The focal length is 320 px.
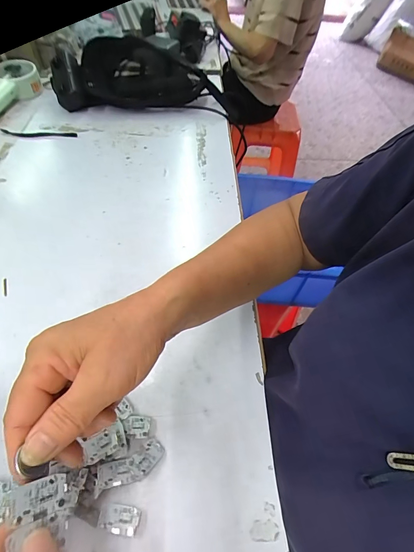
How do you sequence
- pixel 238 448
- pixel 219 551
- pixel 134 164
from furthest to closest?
pixel 134 164
pixel 238 448
pixel 219 551

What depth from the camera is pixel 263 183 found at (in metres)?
0.781

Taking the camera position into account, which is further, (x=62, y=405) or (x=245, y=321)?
(x=245, y=321)

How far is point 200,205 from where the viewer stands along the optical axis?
47.1cm

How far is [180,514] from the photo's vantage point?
0.250 meters

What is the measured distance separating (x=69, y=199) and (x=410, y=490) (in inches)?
18.83

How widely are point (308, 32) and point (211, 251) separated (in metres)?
1.225

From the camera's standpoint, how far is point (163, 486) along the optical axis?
10.23 inches

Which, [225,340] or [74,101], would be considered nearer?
[225,340]

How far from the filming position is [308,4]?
1.049 m

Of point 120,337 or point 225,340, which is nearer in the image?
point 120,337

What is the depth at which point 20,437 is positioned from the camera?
17.2cm

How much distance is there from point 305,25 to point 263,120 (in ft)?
1.030

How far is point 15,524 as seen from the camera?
6.23 inches

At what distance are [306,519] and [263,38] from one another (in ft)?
4.047

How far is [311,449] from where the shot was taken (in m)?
0.220

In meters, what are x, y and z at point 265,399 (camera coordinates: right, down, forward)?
(0.056, 0.119, 0.305)

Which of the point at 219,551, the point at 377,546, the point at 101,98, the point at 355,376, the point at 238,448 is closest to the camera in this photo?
the point at 377,546

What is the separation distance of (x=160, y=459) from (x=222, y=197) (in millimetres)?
354

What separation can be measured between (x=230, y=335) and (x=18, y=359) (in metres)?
0.215

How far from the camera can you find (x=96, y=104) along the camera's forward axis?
0.594 m

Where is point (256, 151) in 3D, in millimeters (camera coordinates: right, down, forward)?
(278, -700, 1782)

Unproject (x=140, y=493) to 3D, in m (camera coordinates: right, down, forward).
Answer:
(-0.054, 0.175, 0.256)
